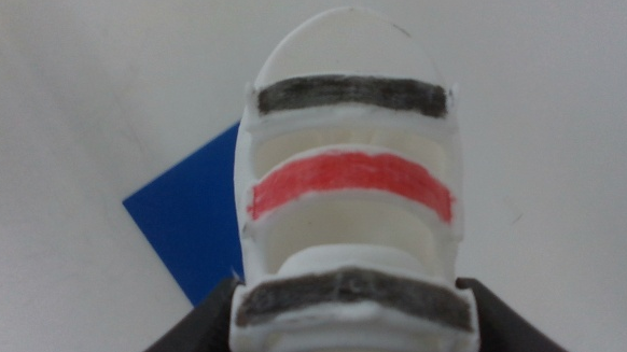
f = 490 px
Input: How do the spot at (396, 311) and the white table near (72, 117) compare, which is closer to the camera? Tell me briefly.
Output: Should be the spot at (396, 311).
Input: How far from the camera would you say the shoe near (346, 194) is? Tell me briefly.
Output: 0.108 meters, roughly.
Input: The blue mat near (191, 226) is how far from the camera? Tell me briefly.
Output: 0.279 meters.
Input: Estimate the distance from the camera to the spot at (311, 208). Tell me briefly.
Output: Approximately 0.108 meters.
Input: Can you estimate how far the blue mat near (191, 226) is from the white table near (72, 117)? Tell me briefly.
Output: That's roughly 0.096 meters.
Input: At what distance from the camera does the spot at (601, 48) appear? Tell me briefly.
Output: I'd estimate 0.286 meters.
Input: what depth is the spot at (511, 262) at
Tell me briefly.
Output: I'd estimate 0.272 meters.
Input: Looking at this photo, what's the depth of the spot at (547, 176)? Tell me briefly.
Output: The depth is 0.278 meters.
